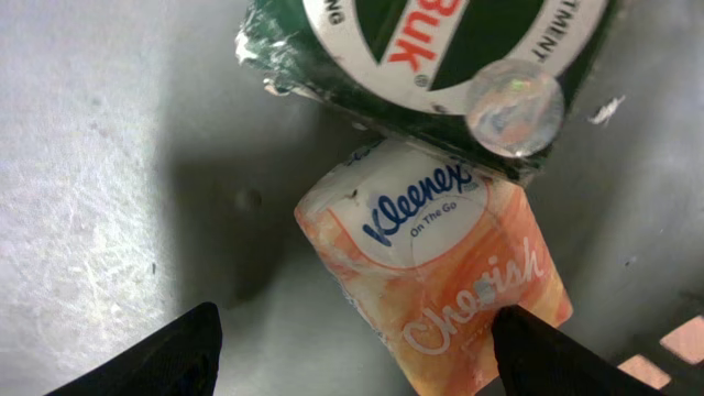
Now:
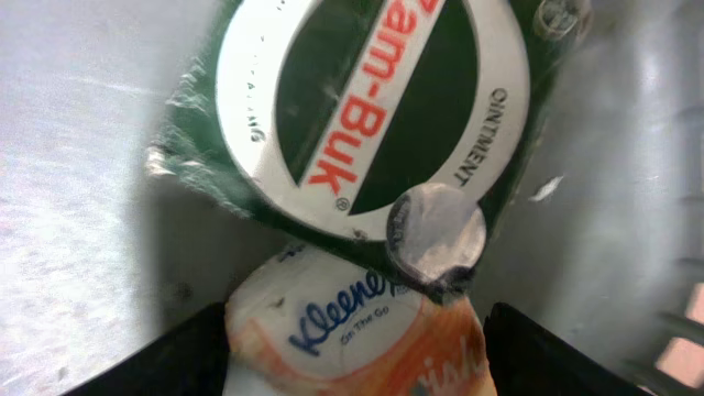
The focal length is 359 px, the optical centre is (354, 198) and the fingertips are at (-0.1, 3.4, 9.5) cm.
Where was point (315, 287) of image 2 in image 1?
[386, 181]
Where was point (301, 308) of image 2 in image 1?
[374, 200]
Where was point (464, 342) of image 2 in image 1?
[527, 244]
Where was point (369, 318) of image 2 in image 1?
[437, 212]
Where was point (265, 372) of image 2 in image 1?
[342, 257]
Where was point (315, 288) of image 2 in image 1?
[386, 182]
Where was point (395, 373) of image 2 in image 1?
[462, 267]
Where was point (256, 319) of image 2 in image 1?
[332, 208]
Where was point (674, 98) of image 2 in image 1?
out of view
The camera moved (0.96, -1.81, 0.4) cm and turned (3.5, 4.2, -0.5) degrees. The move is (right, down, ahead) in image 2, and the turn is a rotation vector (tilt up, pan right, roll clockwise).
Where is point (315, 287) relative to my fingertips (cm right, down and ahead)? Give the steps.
Same point in image 1: (386, 181)
Lens distortion: small
Corrected for the turn = (386, 181) rotated by (-3.5, -4.2, 0.5) degrees = (360, 203)
Disparity in y = 203 - 287 = -84 px
Pixels from centre = 203 - 198 = 5 px
Depth = (focal length * move down - pixels from centre * move ahead) / disparity = (359 * (-1.81) - 5 * 0.4) / (-84) = (-649.79 - 2) / (-84) = -651.79 / (-84) = 7.8 cm
Right of the camera = (x - centre x) * depth / focal length = (315 - 354) * 7.8 / 359 = -0.8 cm
Down from the camera = (y - centre y) * depth / focal length = (287 - 198) * 7.8 / 359 = 1.9 cm
From the fingertips = (right, down, depth) - fingertips = (-0.8, 1.9, 7.8) - (-0.1, 3.4, 9.5) = (-0.7, -1.5, -1.7) cm
Between the fingers? no
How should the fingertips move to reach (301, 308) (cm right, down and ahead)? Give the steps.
Same point in image 1: (374, 200)
Lens distortion: small
Corrected for the turn = (374, 200) rotated by (-3.5, -4.2, 0.5) degrees = (348, 222)
Disparity in y = 222 - 308 = -86 px
Pixels from centre = 222 - 198 = 24 px
Depth = (focal length * move down - pixels from centre * move ahead) / disparity = (359 * (-1.81) - 24 * 0.4) / (-86) = (-649.79 - 9.6) / (-86) = -659.39 / (-86) = 7.7 cm
Right of the camera = (x - centre x) * depth / focal length = (301 - 354) * 7.7 / 359 = -1.1 cm
Down from the camera = (y - centre y) * depth / focal length = (308 - 198) * 7.7 / 359 = 2.4 cm
From the fingertips = (right, down, depth) - fingertips = (-1.1, 2.4, 7.7) - (-0.1, 3.4, 9.5) = (-1.0, -1.0, -1.8) cm
Between the fingers? maybe
